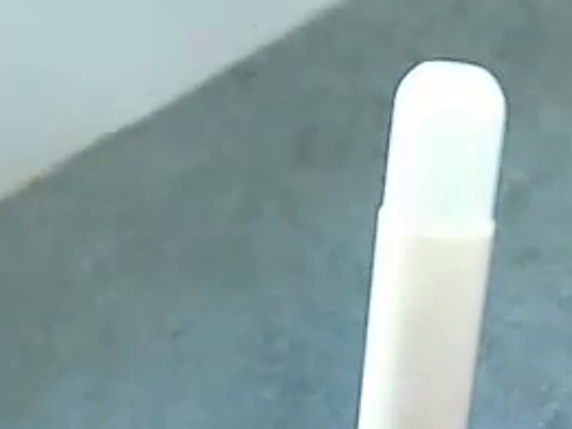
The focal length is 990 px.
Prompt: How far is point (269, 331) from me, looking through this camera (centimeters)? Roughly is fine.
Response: 45 centimeters

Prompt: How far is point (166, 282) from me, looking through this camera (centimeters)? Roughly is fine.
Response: 50 centimeters

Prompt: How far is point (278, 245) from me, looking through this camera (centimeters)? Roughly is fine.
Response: 46 centimeters

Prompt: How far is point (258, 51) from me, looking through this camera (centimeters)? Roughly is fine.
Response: 51 centimeters

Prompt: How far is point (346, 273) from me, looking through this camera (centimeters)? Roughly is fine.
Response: 43 centimeters

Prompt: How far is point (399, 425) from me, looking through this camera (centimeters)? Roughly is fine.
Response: 12 centimeters

